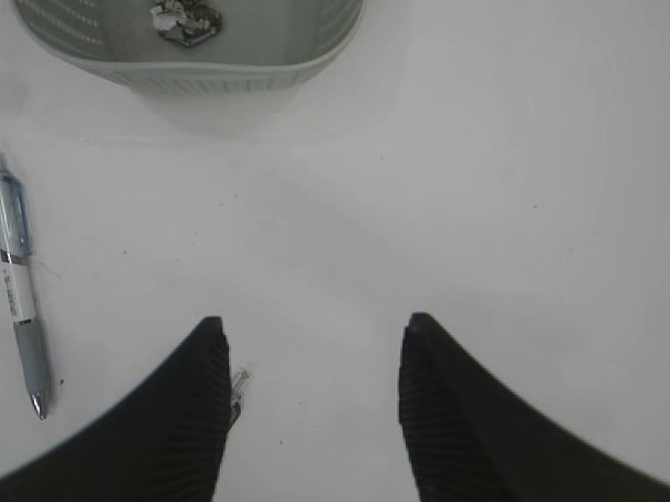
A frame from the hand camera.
Operator: The distance from the gripper fingertips to the blue-grey pen is what? A rough figure will do.
Robot: I'd put it at 24 cm.
